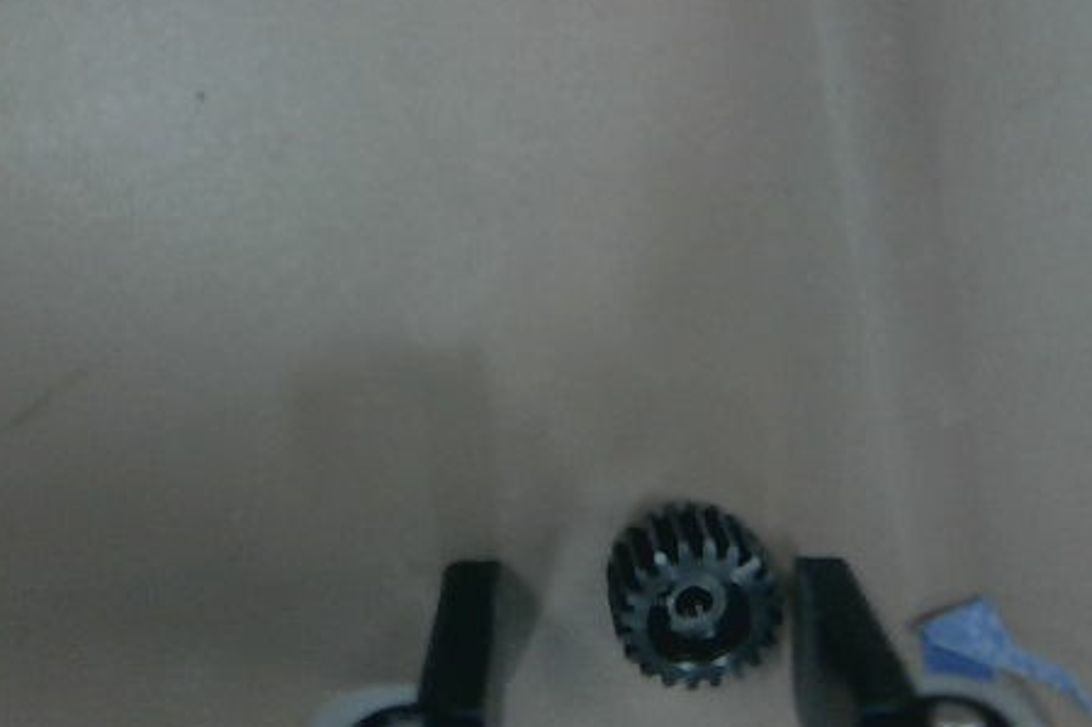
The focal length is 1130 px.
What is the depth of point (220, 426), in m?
0.144
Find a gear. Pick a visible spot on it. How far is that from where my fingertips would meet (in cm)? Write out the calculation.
Where the fingertips would meet: pixel (648, 625), depth: about 16.0 cm
Gear: pixel (691, 582), depth: about 14.6 cm
Forward = object depth - fingertip depth = 14.6 - 16.0 = -1.4 cm
Right of the fingertips: about 0.4 cm
Down from the fingertips: about -1.1 cm
Straight-line distance = sqrt(forward^2 + right^2 + down^2) = sqrt((-1.4)^2 + 0.4^2 + (-1.1)^2) = 1.8 cm
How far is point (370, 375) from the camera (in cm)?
14.4
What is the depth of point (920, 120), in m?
0.142
